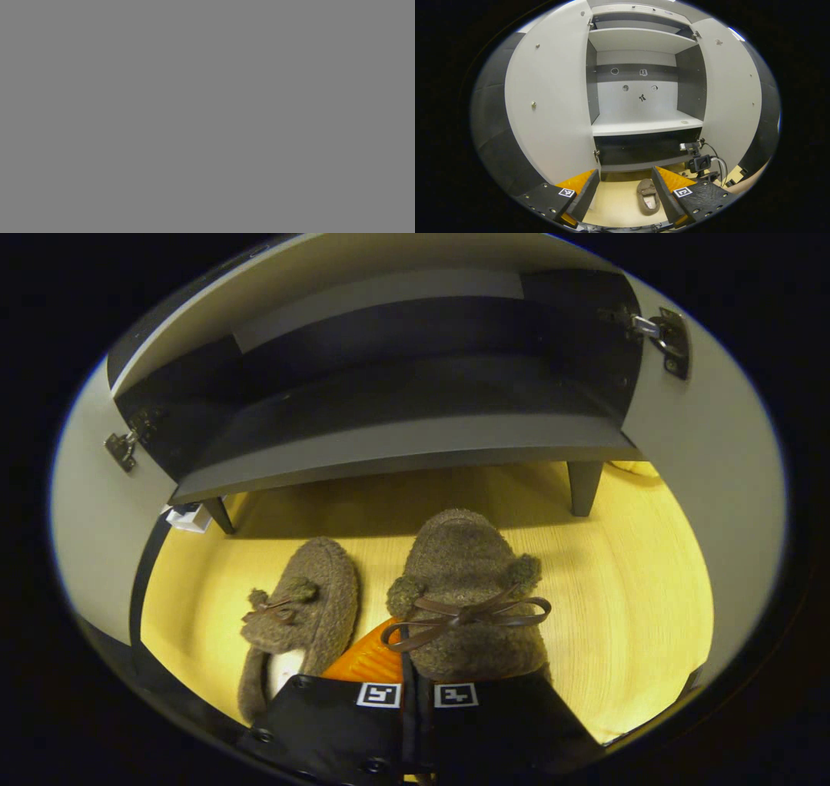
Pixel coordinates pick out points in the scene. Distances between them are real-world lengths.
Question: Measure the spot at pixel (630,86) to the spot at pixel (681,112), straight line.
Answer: 36.6 cm

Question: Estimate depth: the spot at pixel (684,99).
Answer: 53.9 cm

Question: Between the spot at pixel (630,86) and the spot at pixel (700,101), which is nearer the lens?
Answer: the spot at pixel (700,101)

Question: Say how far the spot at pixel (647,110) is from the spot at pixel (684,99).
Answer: 24.7 cm

